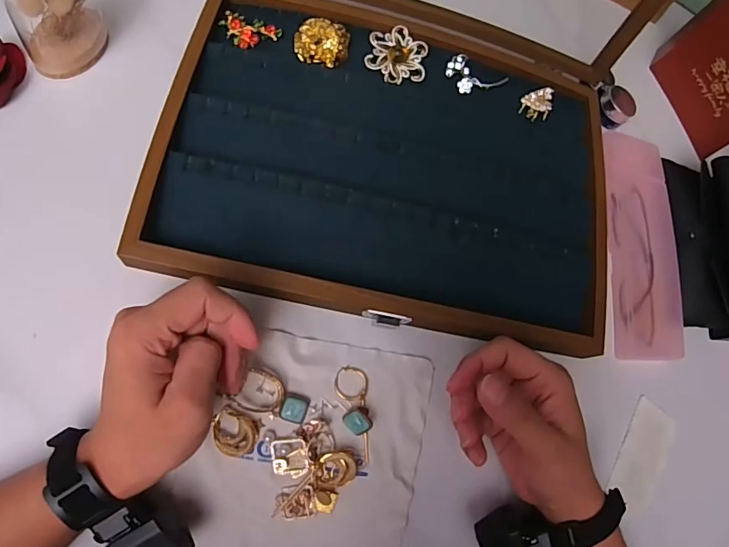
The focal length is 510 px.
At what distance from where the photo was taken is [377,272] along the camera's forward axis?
33.5cm

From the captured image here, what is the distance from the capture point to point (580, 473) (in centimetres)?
28.7

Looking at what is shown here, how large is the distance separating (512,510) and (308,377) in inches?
6.63

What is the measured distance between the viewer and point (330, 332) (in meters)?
0.346

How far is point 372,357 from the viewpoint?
347 mm

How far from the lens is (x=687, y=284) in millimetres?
407

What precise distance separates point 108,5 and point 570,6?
1.599 feet

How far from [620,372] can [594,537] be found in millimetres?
156

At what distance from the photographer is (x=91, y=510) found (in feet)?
0.740

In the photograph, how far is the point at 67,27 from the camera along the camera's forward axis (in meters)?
0.311

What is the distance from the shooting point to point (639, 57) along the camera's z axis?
20.39 inches

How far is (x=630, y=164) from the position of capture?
0.433 meters

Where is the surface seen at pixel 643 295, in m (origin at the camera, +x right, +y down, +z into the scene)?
(0.242, 0.018, 0.395)

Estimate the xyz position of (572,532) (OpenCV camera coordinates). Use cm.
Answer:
(14.4, 17.4, 29.6)

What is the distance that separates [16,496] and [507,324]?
34.0 cm

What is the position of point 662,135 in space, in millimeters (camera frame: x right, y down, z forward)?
(334, -152, 486)

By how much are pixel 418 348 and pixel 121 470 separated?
0.212 metres
